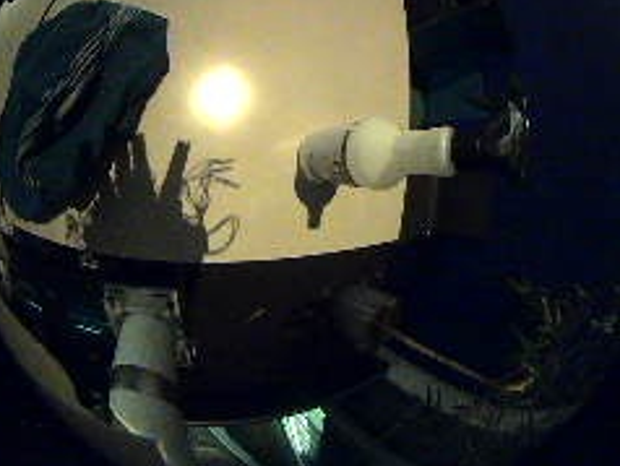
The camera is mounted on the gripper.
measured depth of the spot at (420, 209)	113.2 centimeters.
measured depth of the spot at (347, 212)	36.2 centimeters.
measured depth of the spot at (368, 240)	41.2 centimeters.
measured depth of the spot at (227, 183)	24.8 centimeters.
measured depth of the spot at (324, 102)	27.5 centimeters.
